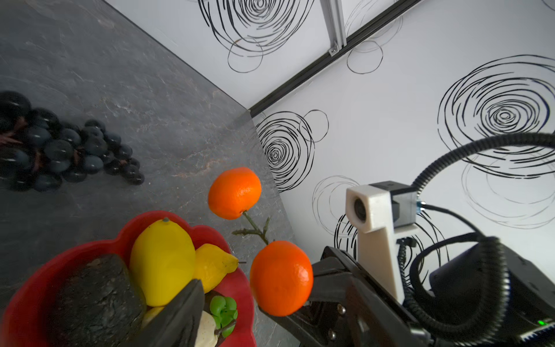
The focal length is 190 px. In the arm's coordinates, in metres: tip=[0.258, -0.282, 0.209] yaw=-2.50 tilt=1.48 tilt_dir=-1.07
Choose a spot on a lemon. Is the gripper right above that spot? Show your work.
Lemon: at (216, 263)
Spot straight below the gripper: (111, 342)
Error right in the picture ≈ 0.072 m
Error up in the picture ≈ 0.092 m
Picture right, in the arm's axes = (cos(yaw), sin(yaw)) = (cos(-2.50), sin(-2.50)) = (-0.801, -0.598)
Picture up, in the arm's axes = (-sin(yaw), cos(yaw)) = (0.598, -0.801)
Move = error right × picture right + error up × picture up = 0.072 × (-0.801, -0.598) + 0.092 × (0.598, -0.801) = (-0.003, -0.117) m
Goal = tip + move = (0.258, -0.282) + (-0.003, -0.117) = (0.255, -0.399) m
Length of the move = √((-0.003)² + (-0.117)²) = 0.117 m
Lined up (within 0.02 m)? 0.117 ≥ 0.02, so no
